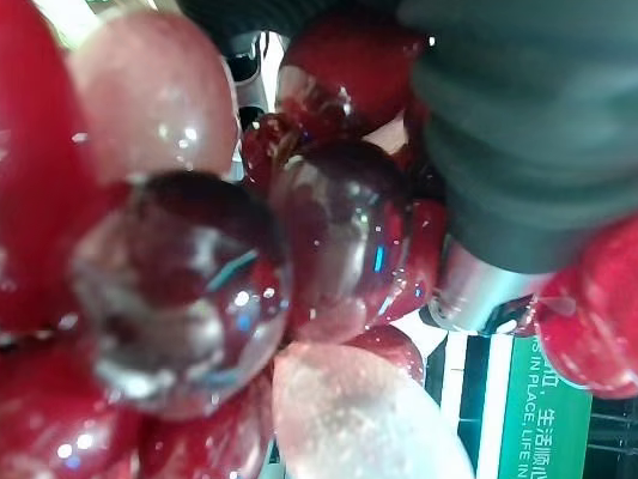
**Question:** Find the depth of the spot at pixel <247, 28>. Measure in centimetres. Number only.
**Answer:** 7.8

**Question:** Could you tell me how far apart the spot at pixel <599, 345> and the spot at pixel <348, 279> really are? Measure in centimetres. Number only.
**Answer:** 4.5

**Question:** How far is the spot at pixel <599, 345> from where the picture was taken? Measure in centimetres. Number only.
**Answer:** 6.1

